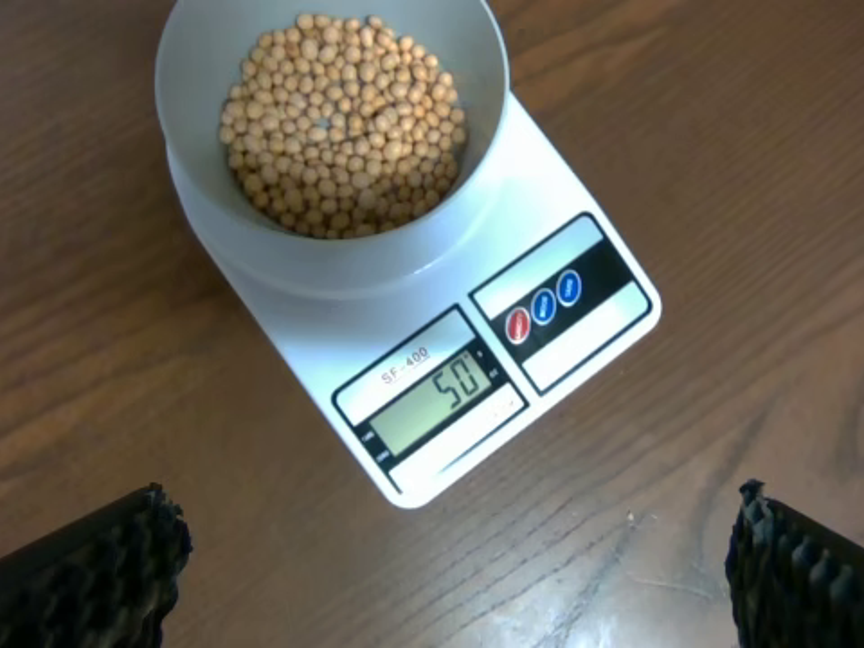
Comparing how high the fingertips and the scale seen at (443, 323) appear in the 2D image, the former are lower.
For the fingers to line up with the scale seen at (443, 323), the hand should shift 7 millimetres to the left.
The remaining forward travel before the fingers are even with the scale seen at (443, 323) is 155 millimetres.
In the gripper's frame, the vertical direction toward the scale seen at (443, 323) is down.
